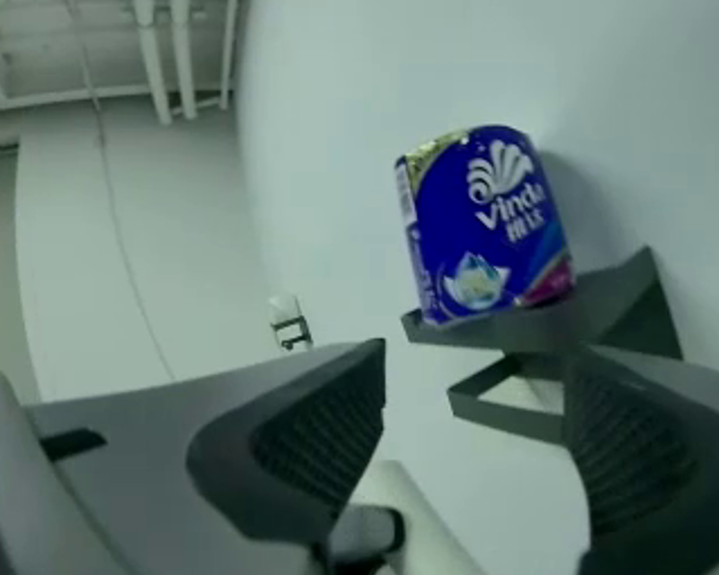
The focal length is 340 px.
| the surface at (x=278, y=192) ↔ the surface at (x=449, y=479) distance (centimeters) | 96.9 |
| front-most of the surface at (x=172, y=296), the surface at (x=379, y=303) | surface at (x=379, y=303) |
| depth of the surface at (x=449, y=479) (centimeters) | 54.5 |
